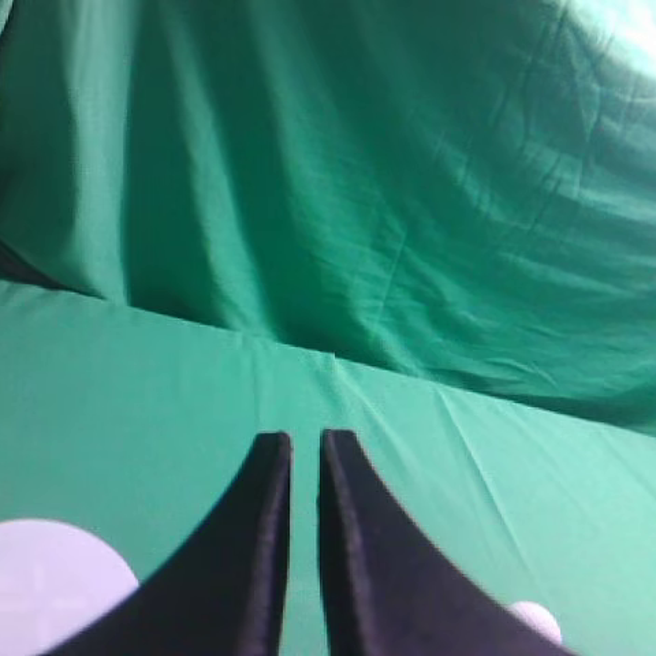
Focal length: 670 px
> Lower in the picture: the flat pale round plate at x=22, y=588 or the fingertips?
the flat pale round plate at x=22, y=588
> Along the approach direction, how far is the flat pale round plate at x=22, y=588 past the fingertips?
18.9 cm
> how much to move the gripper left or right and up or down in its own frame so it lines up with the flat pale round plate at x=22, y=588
left 15.4 cm, down 20.5 cm
